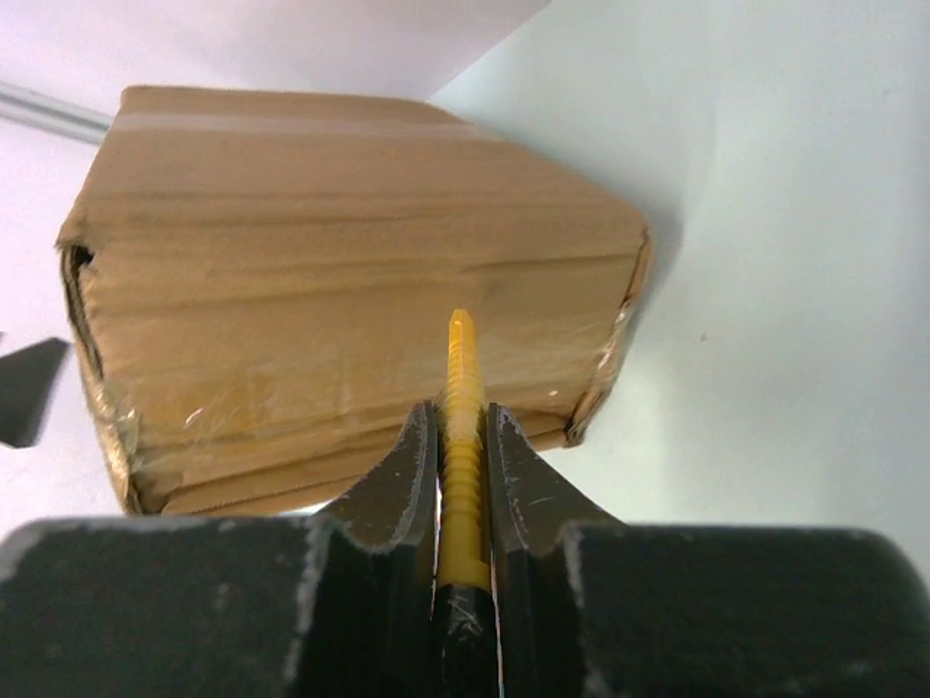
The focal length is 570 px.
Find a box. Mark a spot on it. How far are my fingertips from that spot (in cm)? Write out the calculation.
Where the fingertips would meet: pixel (467, 417), depth ≈ 14.9 cm
Box: pixel (272, 253), depth ≈ 17.7 cm
Ahead = object depth - fingertip depth = 17.7 - 14.9 = 2.8 cm
Right of the fingertips ≈ -6.1 cm
Down from the fingertips ≈ -4.8 cm
Straight-line distance = √(ahead² + right² + down²) = √(2.8² + (-6.1)² + (-4.8)²) = 8.3 cm
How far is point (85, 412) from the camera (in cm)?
66.1
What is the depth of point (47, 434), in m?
0.641
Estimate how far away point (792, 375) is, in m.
0.214
